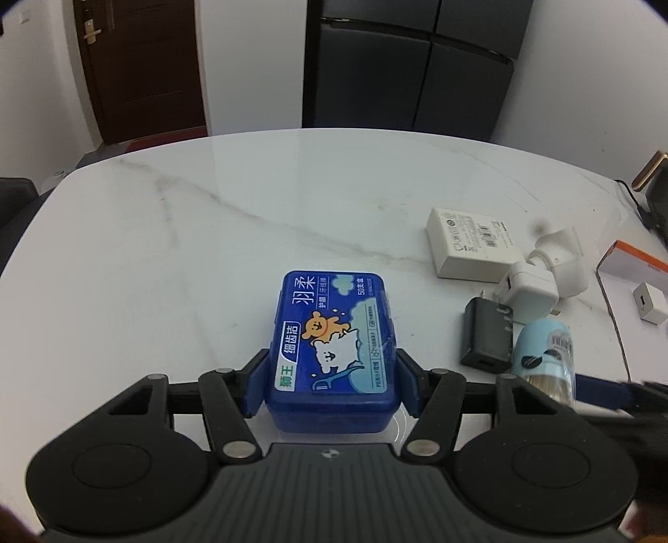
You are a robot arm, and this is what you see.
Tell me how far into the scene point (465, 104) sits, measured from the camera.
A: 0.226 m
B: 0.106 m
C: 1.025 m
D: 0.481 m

C

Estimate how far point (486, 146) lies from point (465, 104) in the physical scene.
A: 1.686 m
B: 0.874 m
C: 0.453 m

B

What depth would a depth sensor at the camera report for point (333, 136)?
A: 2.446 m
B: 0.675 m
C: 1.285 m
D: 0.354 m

D

